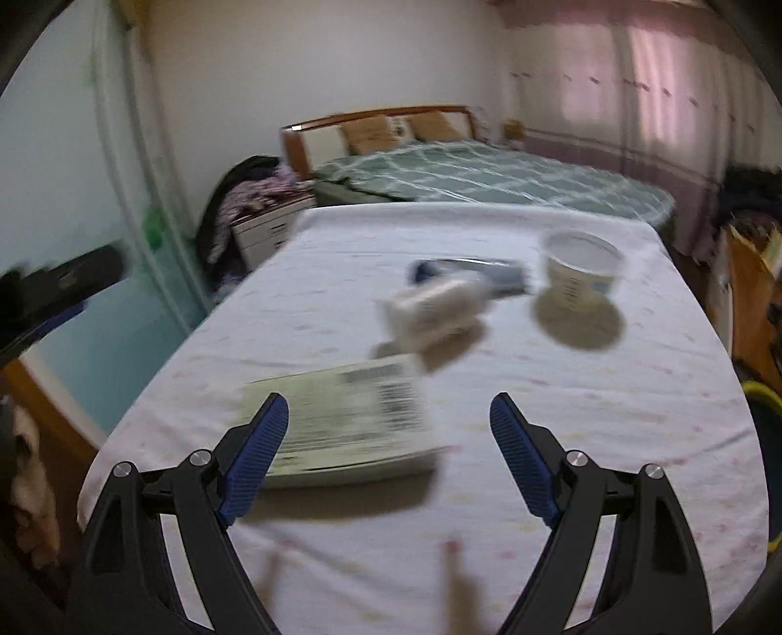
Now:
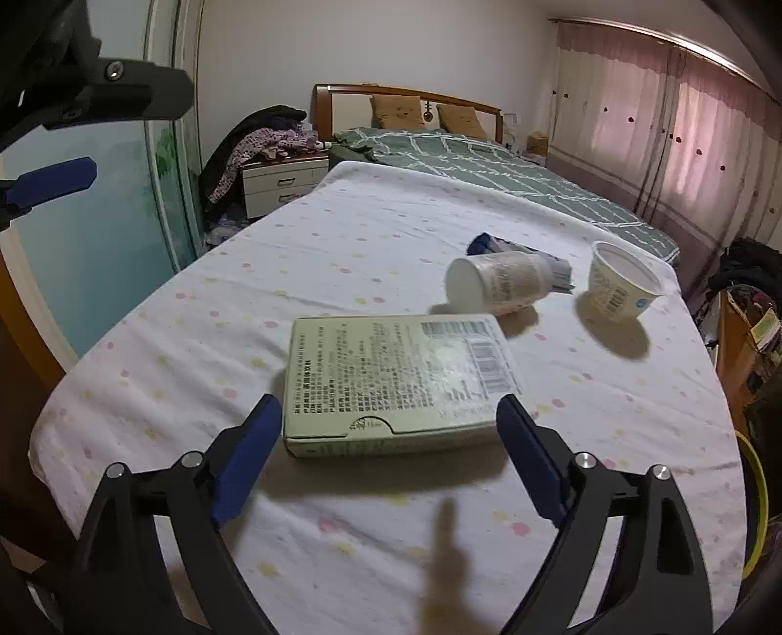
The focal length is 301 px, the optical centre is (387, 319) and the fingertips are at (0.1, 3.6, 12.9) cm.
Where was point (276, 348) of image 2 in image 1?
[245, 408]
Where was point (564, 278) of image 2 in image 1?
[515, 280]
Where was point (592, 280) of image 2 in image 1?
[549, 274]
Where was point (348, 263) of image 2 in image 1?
[305, 318]
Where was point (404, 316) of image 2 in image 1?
[332, 369]
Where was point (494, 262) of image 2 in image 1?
[417, 296]
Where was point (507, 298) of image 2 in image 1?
[435, 327]
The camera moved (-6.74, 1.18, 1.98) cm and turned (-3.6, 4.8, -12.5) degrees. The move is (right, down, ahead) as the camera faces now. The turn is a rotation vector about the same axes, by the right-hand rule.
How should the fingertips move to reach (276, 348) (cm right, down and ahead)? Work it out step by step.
In image 1: (245, 408)
Lens distortion: too large to triangulate
Depth ≈ 18.2 cm
Right of the camera ≈ -7.1 cm
Down from the camera ≈ 1.8 cm
From the fingertips = (right, down, depth) - fingertips = (-7.1, 1.8, 18.2) - (0.1, 3.6, 12.9) = (-7.2, -1.8, 5.3) cm
Between the fingers? no
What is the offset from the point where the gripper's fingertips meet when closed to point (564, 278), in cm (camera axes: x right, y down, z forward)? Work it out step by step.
In image 1: (515, 280)
Lens distortion: too large to triangulate
Depth ≈ 26.9 cm
Right of the camera ≈ 18.2 cm
Down from the camera ≈ -4.2 cm
From the fingertips = (right, down, depth) - fingertips = (18.2, -4.2, 26.9) - (0.1, 3.6, 12.9) = (18.1, -7.8, 14.0) cm
Between the fingers? no
